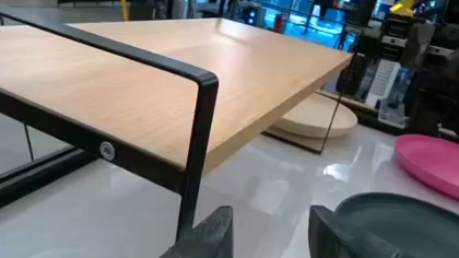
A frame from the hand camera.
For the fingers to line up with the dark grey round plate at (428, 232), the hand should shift 19.0 centimeters right.
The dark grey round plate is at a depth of 37.3 centimeters.
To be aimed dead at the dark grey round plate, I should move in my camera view down.
